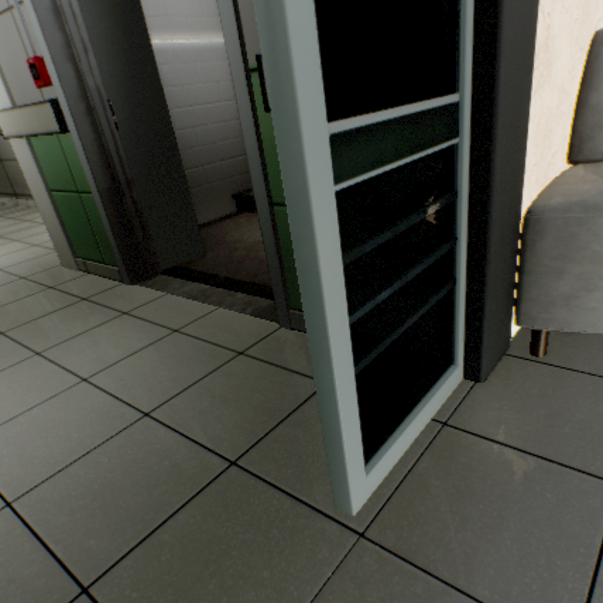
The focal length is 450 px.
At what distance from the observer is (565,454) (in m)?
1.26

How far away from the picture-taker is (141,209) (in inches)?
123

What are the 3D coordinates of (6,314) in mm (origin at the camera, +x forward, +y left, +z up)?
(3000, 1874, -96)

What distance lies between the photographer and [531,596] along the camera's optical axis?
92cm

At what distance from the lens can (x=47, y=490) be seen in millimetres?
1463

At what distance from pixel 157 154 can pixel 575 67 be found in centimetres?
243

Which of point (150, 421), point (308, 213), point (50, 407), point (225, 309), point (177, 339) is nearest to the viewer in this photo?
point (308, 213)

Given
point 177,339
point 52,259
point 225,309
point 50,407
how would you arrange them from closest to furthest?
point 50,407
point 177,339
point 225,309
point 52,259

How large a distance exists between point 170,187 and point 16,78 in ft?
3.53

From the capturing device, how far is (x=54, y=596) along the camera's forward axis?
111cm

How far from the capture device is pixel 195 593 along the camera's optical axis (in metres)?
1.06

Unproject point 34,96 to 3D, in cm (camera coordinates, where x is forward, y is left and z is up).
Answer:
(297, 163, 124)

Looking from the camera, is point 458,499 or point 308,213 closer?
point 308,213

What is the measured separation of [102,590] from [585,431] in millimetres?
1426

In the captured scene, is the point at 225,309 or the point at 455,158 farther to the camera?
the point at 225,309

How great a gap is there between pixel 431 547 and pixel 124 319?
83.3 inches

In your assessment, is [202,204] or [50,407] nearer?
[50,407]

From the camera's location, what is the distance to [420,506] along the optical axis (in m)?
1.18

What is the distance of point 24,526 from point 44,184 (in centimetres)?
269

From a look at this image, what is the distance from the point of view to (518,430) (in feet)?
4.51

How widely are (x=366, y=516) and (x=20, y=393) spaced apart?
5.50ft

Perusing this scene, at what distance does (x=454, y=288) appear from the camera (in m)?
1.50

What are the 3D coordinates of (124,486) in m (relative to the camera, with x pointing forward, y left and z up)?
(1.42, 0.55, -0.59)
